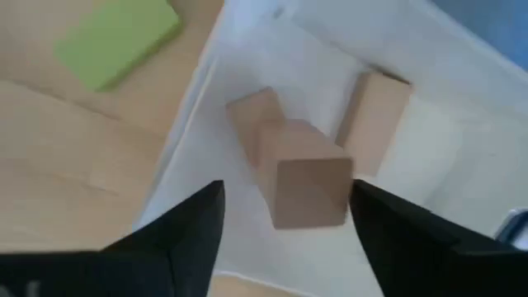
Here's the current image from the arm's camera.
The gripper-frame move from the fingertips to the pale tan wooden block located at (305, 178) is 0.2 inches right, 0.4 inches up and 0.3 inches back.
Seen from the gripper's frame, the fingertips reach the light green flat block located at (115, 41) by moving 3.4 inches left, 2.3 inches up and 2.0 inches forward.
